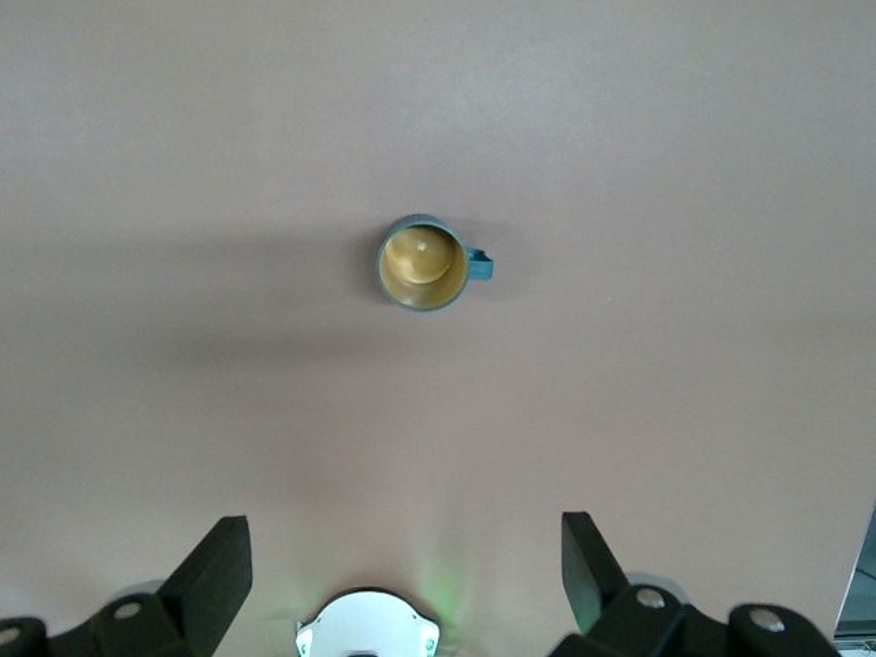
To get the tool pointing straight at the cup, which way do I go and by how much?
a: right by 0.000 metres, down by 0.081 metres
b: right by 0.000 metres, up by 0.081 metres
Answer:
b
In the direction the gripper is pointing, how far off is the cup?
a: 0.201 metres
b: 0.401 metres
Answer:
b
